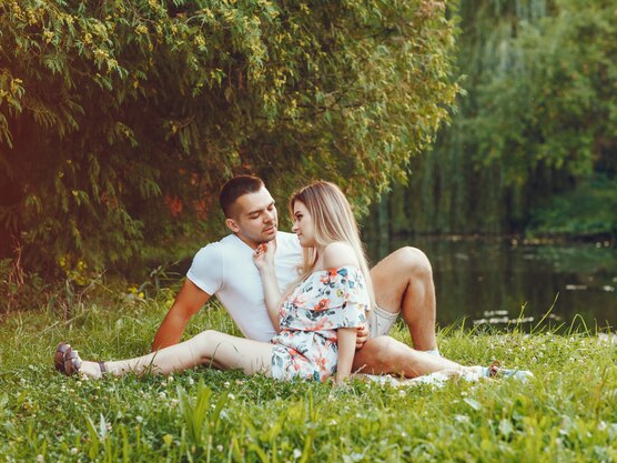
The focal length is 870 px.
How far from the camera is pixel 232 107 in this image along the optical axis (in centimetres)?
802

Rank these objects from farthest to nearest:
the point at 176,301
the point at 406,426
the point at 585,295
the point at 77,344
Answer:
1. the point at 585,295
2. the point at 77,344
3. the point at 176,301
4. the point at 406,426

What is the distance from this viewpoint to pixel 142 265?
956 centimetres

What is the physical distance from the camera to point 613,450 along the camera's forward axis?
3135 mm

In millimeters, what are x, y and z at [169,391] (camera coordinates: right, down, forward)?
(-674, 774, 4198)

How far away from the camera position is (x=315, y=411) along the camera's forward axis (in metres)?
3.56

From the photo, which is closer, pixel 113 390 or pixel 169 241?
pixel 113 390

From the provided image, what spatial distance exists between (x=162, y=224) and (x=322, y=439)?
6.16 meters

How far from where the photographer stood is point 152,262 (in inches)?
446

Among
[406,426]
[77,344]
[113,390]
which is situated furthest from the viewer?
[77,344]

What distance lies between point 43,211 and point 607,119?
71.5ft

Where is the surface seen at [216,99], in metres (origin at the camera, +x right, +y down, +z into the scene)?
(-0.85, -1.23, 8.05)

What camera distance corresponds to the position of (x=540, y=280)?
646 inches

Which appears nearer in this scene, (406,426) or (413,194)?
(406,426)

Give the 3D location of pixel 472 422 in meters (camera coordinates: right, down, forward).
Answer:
(0.66, 0.77, 3.53)

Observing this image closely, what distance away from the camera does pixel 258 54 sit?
6.66 meters

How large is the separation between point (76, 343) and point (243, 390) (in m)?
2.59

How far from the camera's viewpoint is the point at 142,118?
832cm

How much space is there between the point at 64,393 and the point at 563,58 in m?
24.1

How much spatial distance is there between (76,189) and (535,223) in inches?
824

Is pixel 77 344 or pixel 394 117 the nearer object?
pixel 77 344

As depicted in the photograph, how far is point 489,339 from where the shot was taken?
20.7 feet

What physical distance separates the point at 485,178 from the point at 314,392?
22.9m
